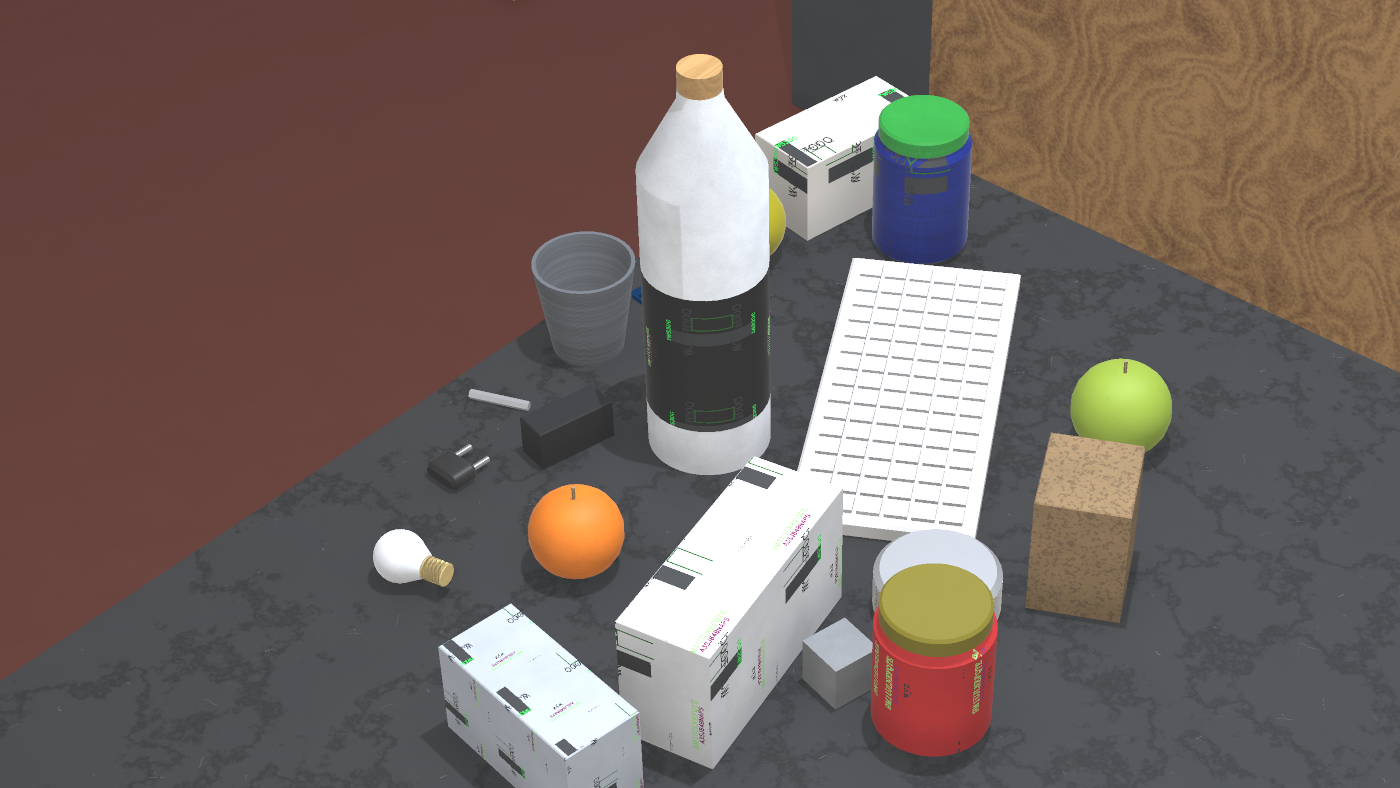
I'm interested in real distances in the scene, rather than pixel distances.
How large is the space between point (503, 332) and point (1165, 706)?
1.62 m

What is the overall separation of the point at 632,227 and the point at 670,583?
5.729ft

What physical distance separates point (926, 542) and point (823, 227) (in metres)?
0.40

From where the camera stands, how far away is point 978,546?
5.499ft

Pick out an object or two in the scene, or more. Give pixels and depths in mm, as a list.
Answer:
- block [838,663]: 1597 mm

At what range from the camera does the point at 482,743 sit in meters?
1.58

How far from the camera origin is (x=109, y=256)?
10.678ft

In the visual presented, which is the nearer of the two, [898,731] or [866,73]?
[898,731]

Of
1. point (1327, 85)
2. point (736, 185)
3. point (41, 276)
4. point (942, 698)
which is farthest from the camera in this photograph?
point (41, 276)

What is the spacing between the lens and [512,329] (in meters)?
3.12

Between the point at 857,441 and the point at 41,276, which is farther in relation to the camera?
the point at 41,276

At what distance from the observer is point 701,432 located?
176.5cm

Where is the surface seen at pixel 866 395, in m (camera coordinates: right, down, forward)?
(0.120, 0.001, 1.827)

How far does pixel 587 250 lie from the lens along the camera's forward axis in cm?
189.2

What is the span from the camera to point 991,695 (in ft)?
5.17

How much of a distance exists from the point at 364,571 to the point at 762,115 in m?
1.84

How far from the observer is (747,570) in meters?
1.57

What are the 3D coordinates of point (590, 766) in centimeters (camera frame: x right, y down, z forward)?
(-6.5, 22.2, 151.1)
